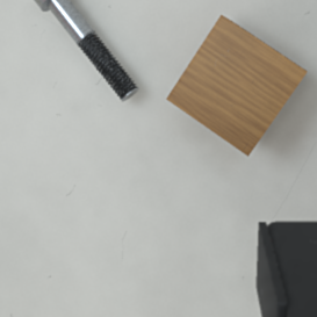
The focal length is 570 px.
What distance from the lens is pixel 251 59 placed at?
242 mm

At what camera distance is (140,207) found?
12.32 inches

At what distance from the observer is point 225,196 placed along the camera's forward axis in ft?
0.98

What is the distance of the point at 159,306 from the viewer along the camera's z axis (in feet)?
1.05

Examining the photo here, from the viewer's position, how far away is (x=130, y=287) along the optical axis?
1.055 feet
